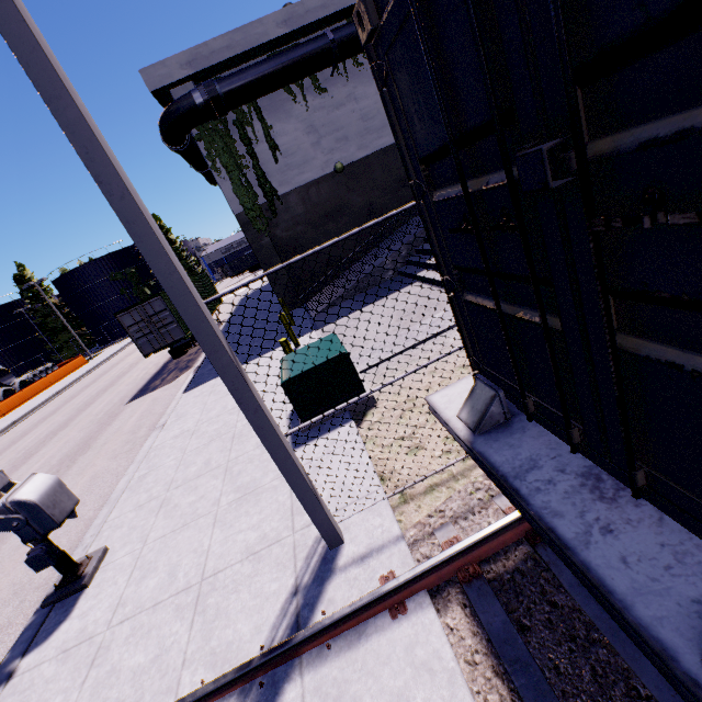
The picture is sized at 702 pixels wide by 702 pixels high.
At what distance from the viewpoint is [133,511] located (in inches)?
256

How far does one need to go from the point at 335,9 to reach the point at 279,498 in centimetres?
1772

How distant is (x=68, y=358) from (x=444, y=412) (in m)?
75.1

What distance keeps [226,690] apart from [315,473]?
2.54 m

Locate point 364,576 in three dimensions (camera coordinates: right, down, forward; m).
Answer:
(0.14, 2.25, 3.50)

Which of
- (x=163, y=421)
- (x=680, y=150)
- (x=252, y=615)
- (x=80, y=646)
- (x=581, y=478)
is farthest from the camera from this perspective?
(x=163, y=421)

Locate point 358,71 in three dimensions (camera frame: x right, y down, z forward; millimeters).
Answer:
(311, -12184, 15320)

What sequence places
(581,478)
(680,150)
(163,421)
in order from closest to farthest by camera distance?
(680,150) → (581,478) → (163,421)

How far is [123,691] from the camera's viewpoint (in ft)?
11.4

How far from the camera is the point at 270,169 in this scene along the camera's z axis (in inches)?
620

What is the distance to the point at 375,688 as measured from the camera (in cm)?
267

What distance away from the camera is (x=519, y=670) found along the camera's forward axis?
2484 mm

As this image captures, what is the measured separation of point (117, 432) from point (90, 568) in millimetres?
8085

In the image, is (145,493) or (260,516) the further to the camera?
(145,493)

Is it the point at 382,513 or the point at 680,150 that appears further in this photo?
the point at 382,513

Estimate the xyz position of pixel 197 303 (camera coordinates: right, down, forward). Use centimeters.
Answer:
(-127, -40, 291)

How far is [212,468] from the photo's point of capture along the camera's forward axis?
6.69 metres

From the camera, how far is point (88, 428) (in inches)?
571

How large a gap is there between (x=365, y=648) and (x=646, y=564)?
97.1 inches

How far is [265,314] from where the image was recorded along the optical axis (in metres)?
19.5

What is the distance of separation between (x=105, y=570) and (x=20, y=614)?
1897 millimetres

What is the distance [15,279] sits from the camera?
178 ft

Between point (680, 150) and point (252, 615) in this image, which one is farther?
point (252, 615)
